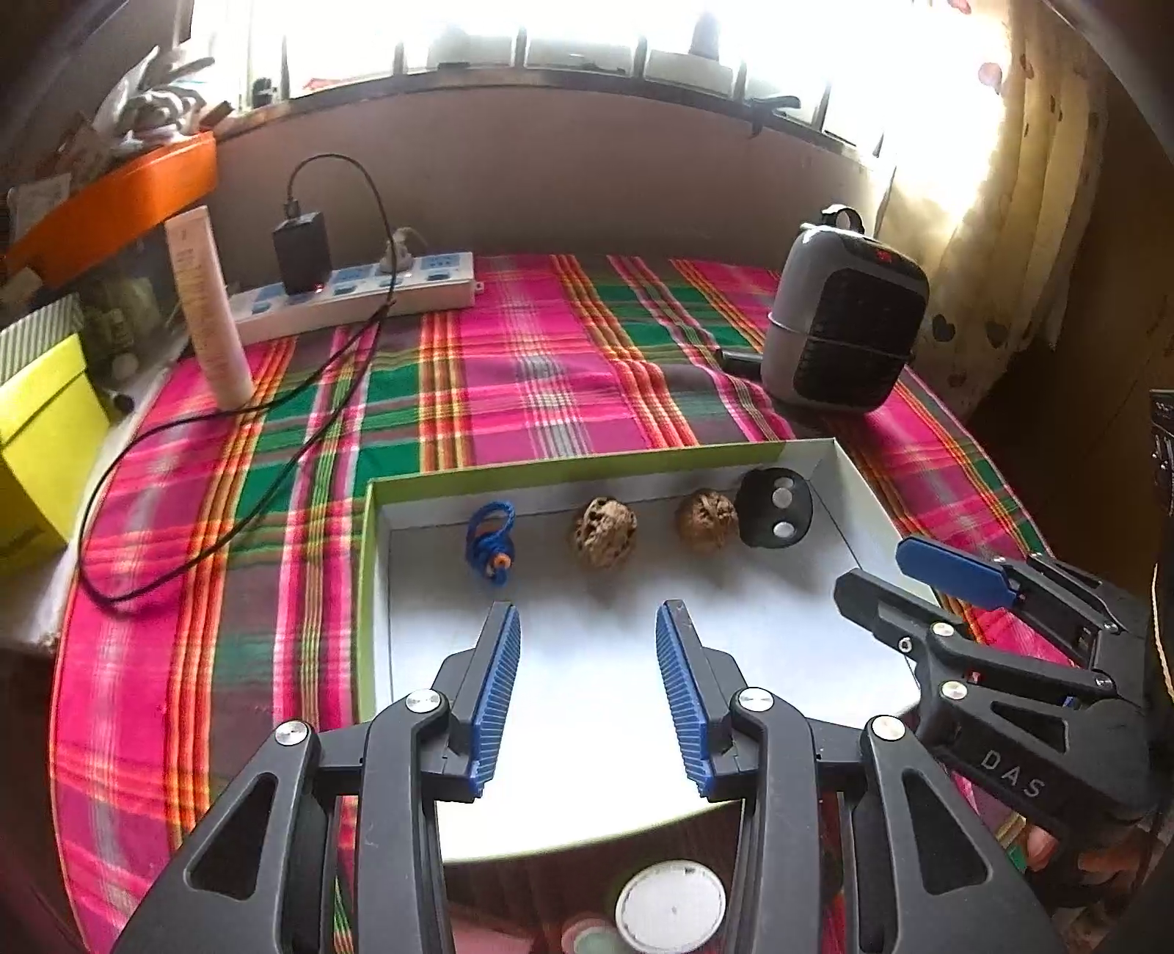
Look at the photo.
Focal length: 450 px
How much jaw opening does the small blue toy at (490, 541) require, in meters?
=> ~0.020 meters
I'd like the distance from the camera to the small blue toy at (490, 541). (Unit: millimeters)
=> ~177 millimeters
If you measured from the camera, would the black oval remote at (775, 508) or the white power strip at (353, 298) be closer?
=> The black oval remote
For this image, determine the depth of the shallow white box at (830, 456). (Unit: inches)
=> ~9.1 inches
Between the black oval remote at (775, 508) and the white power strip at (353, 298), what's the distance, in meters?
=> ~0.342 meters
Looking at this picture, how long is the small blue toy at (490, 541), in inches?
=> ~1.3 inches
